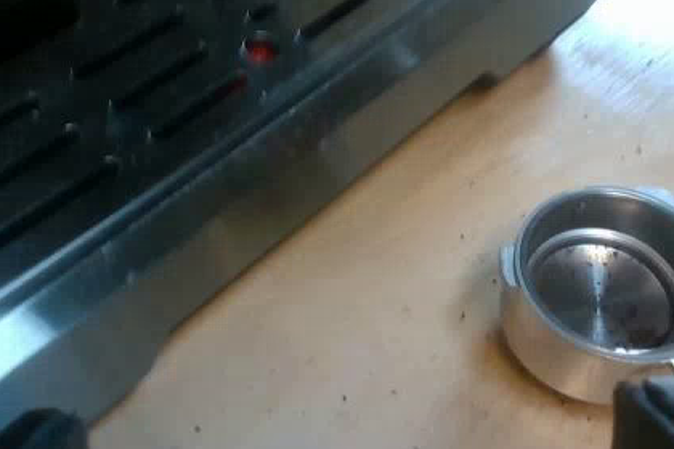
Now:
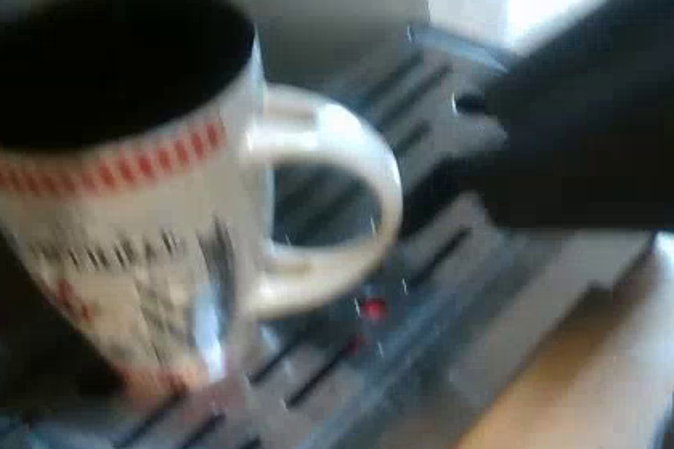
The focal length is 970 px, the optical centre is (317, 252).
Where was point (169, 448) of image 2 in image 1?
[12, 161]
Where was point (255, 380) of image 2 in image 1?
[122, 105]
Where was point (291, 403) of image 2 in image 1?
[159, 134]
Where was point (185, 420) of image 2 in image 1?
[34, 136]
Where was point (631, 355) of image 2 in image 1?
[508, 151]
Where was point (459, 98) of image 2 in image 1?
out of view
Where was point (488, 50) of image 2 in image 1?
out of view
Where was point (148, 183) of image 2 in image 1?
out of view
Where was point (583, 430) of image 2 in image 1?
[448, 217]
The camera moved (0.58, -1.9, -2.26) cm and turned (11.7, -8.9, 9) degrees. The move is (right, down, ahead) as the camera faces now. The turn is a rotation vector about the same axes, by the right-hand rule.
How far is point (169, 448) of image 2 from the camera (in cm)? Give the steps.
Match in image 1: (12, 161)
Lens distortion: small
Without the rotation = (12, 161) rotated by (-11.7, 8.9, -9) degrees = (175, 395)
Parallax in y = 395 − 448 = -53 px
Pixels from centre = 395 − 252 = 143 px
Depth = (focal length × move down − pixels from centre × move ahead) / parallax = (970 × (-1.9) − 143 × (-2.26)) / (-53) = (-1843 − (-323.18)) / (-53) = -1519.82 / (-53) = 28.7 cm
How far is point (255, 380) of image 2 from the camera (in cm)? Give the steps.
Match in image 1: (122, 105)
Lens distortion: small
Without the rotation = (122, 105) rotated by (-11.7, 8.9, -9) degrees = (271, 324)
Parallax in y = 324 − 380 = -56 px
Pixels from centre = 324 − 252 = 72 px
Depth = (focal length × move down − pixels from centre × move ahead) / parallax = (970 × (-1.9) − 72 × (-2.26)) / (-56) = (-1843 − (-162.72)) / (-56) = -1680.28 / (-56) = 30.0 cm
